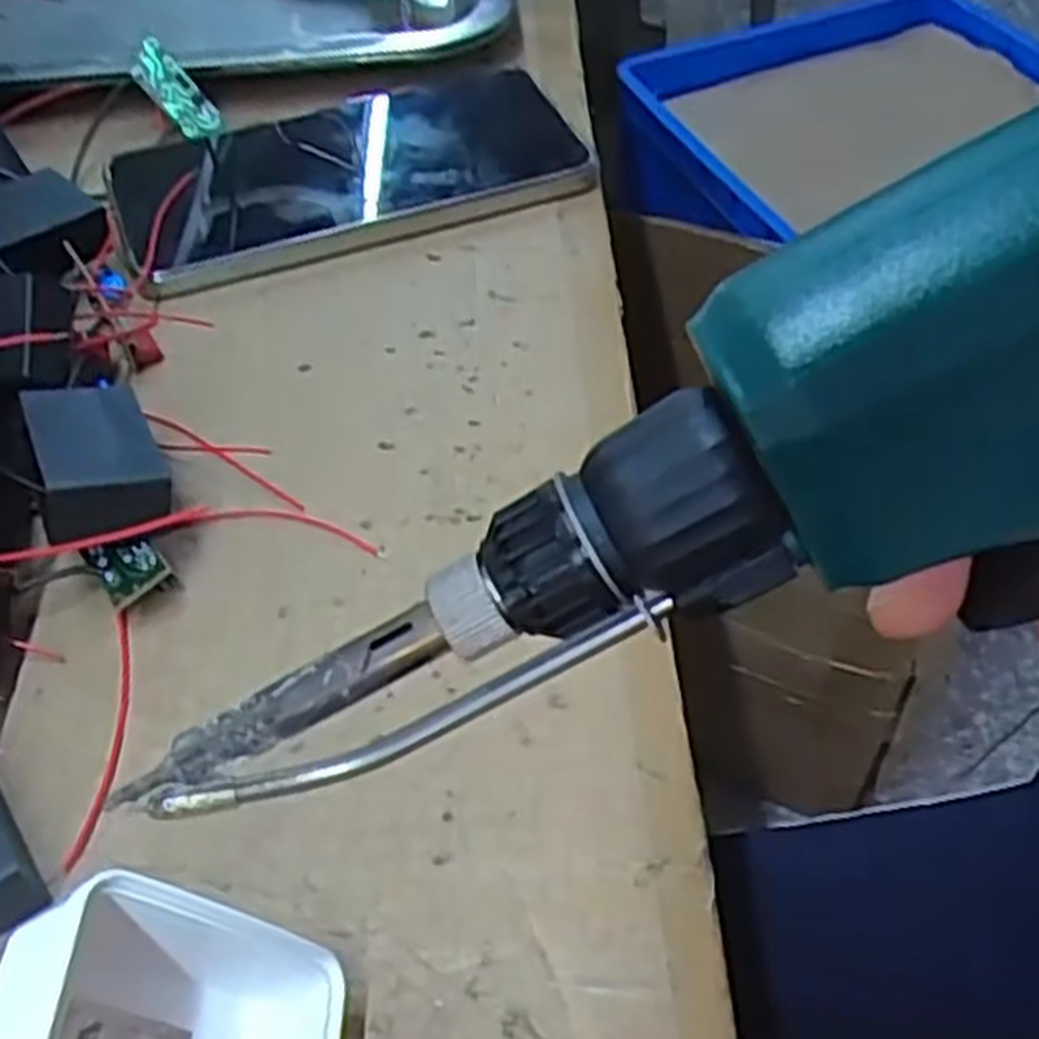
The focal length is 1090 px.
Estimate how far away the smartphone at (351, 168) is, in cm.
38.9
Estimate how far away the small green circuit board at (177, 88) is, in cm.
40.9
